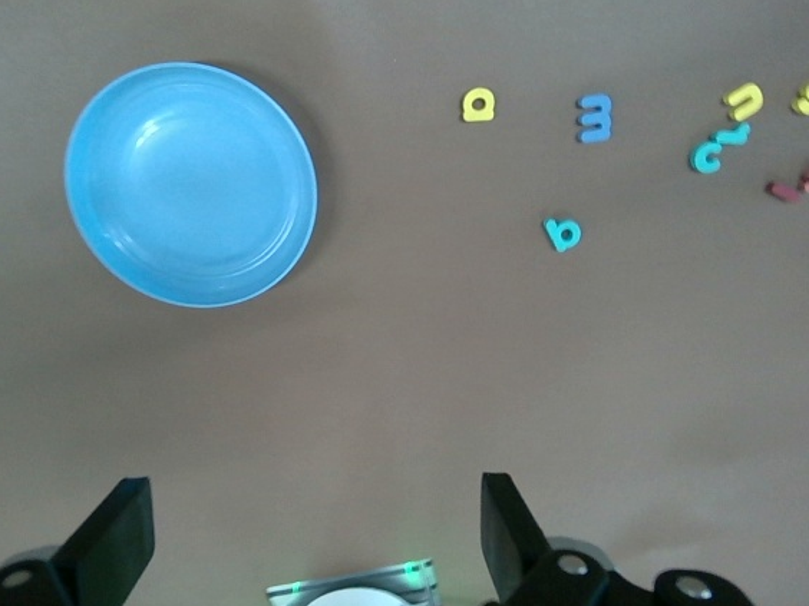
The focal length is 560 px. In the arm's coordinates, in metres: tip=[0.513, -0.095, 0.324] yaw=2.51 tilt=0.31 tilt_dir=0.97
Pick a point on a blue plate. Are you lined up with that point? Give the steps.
Blue plate: pixel (192, 191)
Spot straight below the gripper: (336, 196)
Error right in the picture ≈ -0.118 m
Error up in the picture ≈ 0.008 m
Picture right, in the arm's axes = (cos(yaw), sin(yaw)) = (cos(2.51), sin(2.51)) = (-0.807, 0.590)
Picture up, in the arm's axes = (-sin(yaw), cos(yaw)) = (-0.590, -0.807)
Move = error right × picture right + error up × picture up = -0.118 × (-0.807, 0.590) + 0.008 × (-0.590, -0.807) = (0.091, -0.076) m
Target = tip + move = (0.513, -0.095) + (0.091, -0.076) = (0.604, -0.171) m
Distance to move = √(0.091² + (-0.076)²) = 0.119 m
Lined up (within 0.02 m)? 0.119 ≥ 0.02, so no
